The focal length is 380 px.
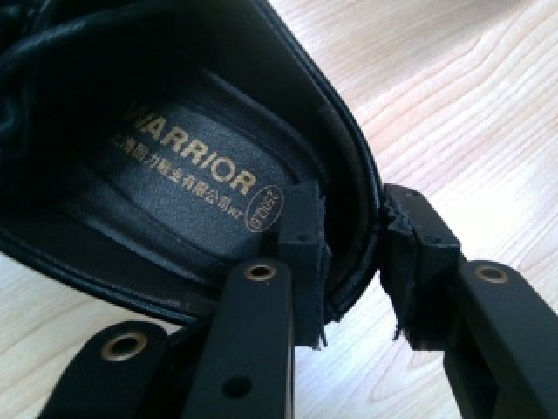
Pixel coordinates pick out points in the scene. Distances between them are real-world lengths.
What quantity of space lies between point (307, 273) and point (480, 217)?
0.17 meters

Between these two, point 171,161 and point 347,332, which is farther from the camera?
point 347,332

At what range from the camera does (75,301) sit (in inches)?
6.67

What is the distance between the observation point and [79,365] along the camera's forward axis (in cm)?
5.8

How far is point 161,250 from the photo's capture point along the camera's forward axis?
15.9 centimetres

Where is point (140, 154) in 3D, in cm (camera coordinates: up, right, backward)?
(2.3, -5.6, -16.1)

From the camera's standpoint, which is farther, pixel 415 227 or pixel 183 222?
pixel 183 222

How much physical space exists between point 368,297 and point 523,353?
0.15 metres

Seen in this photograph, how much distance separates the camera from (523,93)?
0.21 m

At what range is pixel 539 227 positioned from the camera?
219mm

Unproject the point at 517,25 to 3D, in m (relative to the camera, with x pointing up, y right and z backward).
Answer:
(0.110, 0.142, -0.211)

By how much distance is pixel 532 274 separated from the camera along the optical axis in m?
0.22

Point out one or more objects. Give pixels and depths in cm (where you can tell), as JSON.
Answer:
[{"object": "dark insole", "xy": [163, 187], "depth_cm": 16.4}, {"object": "black leather lace-up shoe", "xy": [49, 96]}]

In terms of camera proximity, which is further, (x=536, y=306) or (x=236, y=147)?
(x=236, y=147)

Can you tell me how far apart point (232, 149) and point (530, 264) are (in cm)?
19.2

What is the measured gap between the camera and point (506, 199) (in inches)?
8.39

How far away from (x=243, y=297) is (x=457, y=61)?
0.20 metres

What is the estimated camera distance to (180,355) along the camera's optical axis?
67 millimetres
